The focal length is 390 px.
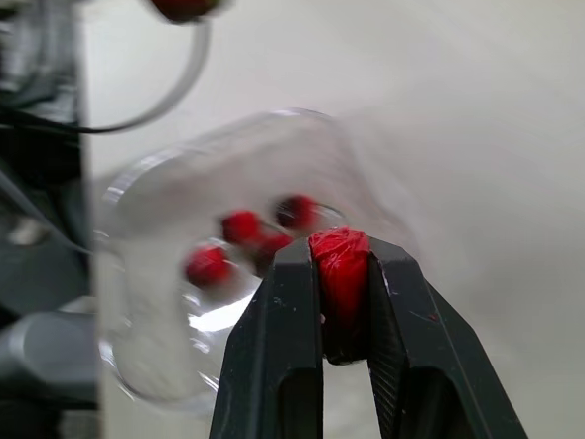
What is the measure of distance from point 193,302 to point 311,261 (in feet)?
0.733

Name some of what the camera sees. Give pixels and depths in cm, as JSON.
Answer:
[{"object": "single cherry", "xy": [342, 278], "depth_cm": 7.7}]

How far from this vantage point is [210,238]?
0.305m

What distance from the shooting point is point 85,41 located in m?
0.539

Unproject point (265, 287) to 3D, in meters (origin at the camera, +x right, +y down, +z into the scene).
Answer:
(-0.005, 0.012, 0.071)

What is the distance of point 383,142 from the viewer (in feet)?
1.042

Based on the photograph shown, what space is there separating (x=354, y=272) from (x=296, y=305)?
0.017 meters

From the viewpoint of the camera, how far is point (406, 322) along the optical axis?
6.3 centimetres

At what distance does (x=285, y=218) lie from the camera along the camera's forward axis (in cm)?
28.9

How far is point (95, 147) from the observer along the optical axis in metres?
0.401

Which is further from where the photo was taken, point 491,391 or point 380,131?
point 380,131

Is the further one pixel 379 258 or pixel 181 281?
pixel 181 281

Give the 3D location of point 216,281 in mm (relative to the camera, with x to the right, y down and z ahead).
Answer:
(-55, 44, 279)

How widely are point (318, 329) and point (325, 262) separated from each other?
0.061 ft

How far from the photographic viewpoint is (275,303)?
0.219 feet

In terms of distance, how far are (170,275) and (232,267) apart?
50 millimetres

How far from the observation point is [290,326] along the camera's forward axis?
63 mm

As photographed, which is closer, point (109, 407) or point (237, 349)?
point (237, 349)
